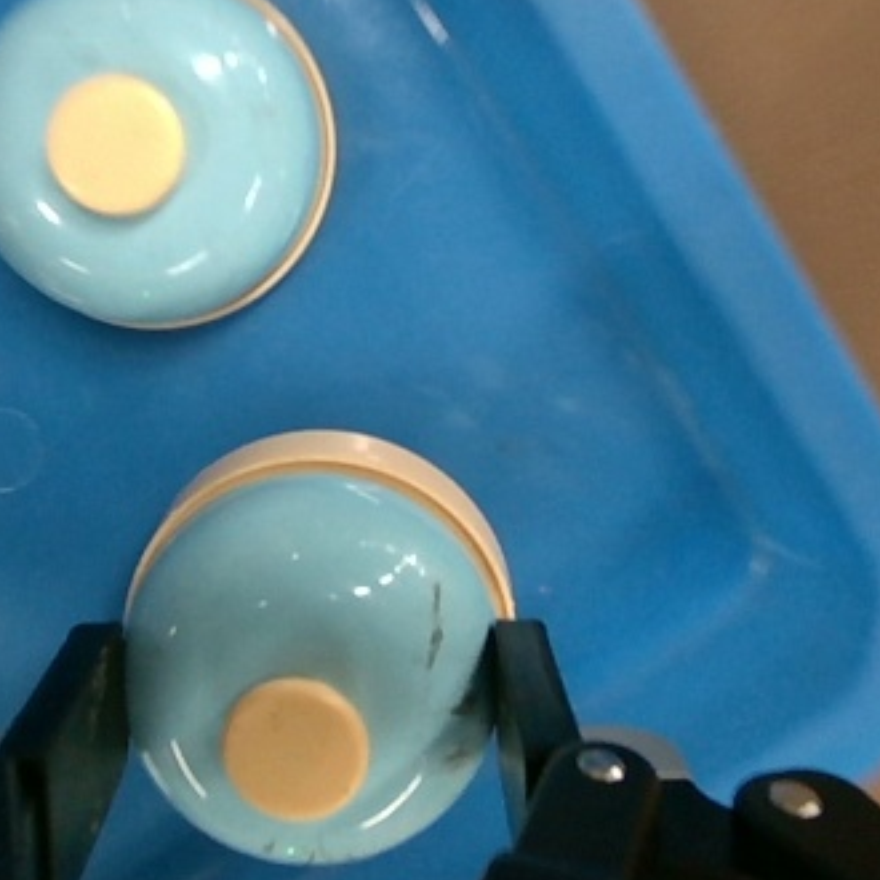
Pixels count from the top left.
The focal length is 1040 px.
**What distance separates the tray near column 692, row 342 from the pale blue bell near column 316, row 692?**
93 millimetres.

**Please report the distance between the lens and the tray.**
187 millimetres.

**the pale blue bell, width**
53 millimetres.

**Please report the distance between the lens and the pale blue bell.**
136 millimetres.

